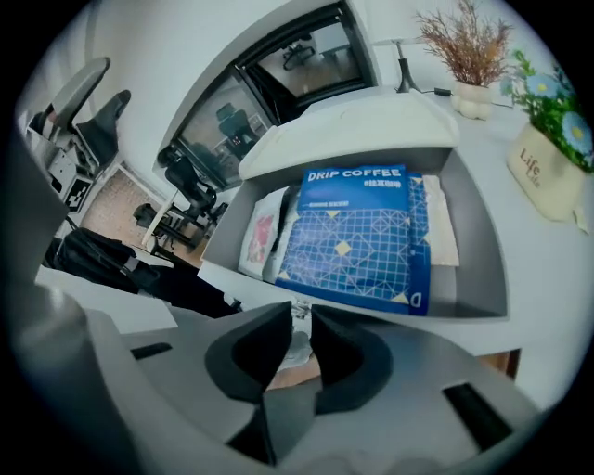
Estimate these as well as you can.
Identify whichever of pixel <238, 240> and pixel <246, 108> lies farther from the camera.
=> Pixel <246, 108>
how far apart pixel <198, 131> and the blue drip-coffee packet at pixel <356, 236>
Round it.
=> Approx. 90 inches
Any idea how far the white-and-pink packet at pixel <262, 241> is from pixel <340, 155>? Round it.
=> Approx. 5 inches
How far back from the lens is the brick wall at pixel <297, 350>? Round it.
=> Not in this picture
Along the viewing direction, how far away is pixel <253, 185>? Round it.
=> Approx. 8 inches
